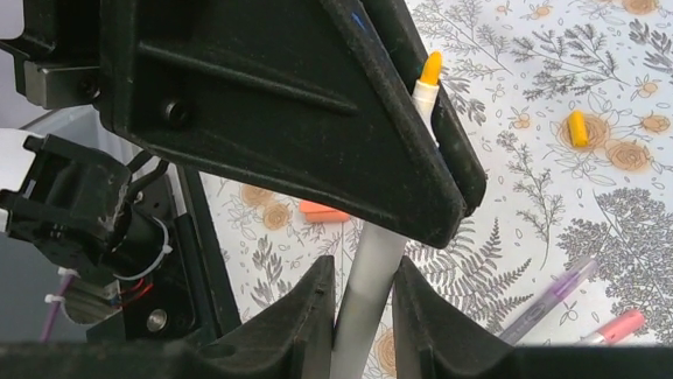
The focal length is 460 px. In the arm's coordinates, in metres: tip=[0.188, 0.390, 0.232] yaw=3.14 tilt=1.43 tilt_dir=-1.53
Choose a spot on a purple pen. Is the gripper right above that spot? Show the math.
Purple pen: at (584, 267)
Where the gripper would land: (364, 266)
Offset right in the image ≈ 0.105 m
Offset up in the image ≈ 0.074 m
Image right, in the arm's axes = (cos(yaw), sin(yaw)) = (cos(3.14), sin(3.14)) = (-1.000, 0.002)
Image up, in the arm's axes = (-sin(yaw), cos(yaw)) = (-0.002, -1.000)
Move = offset right · image right + offset up · image up = 0.105 · (-1.000, 0.002) + 0.074 · (-0.002, -1.000) = (-0.105, -0.074) m
New position = tip + move = (0.188, 0.390) + (-0.105, -0.074) = (0.083, 0.316) m
Distance to move = √((-0.105)² + (-0.074)²) = 0.128 m
Lined up (within 0.02 m)? 0.128 ≥ 0.02, so no
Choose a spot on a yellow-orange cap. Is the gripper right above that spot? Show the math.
Yellow-orange cap: at (432, 69)
Where the gripper would land: (364, 266)
Offset right in the image ≈ 0.033 m
Offset up in the image ≈ 0.026 m
Image right, in the arm's axes = (cos(yaw), sin(yaw)) = (cos(3.14), sin(3.14)) = (-1.000, 0.002)
Image up, in the arm's axes = (-sin(yaw), cos(yaw)) = (-0.002, -1.000)
Move = offset right · image right + offset up · image up = 0.033 · (-1.000, 0.002) + 0.026 · (-0.002, -1.000) = (-0.033, -0.026) m
New position = tip + move = (0.188, 0.390) + (-0.033, -0.026) = (0.155, 0.364) m
Distance to move = √((-0.033)² + (-0.026)²) = 0.042 m
Lined up (within 0.02 m)? 0.042 ≥ 0.02, so no
